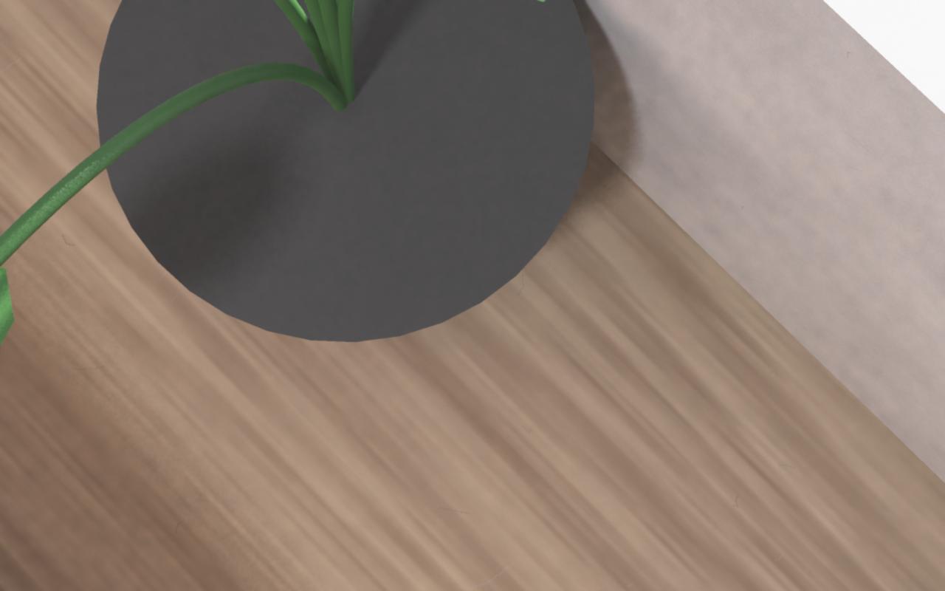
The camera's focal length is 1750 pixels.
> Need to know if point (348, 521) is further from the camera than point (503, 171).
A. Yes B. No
A.
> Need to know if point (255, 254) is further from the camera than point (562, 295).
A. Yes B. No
B.
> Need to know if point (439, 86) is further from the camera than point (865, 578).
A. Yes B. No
B.
